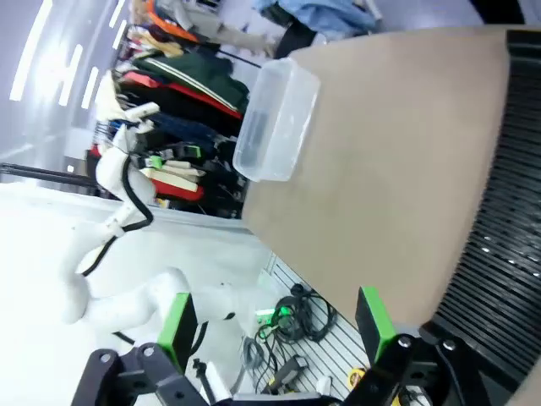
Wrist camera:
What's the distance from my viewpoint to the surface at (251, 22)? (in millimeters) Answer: 3790
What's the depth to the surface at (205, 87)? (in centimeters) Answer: 167.1
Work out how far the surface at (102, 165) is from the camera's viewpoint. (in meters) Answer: 0.701
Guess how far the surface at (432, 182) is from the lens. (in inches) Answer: 17.7
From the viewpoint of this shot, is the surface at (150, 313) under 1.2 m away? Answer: Yes.
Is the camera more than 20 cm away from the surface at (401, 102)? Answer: Yes.
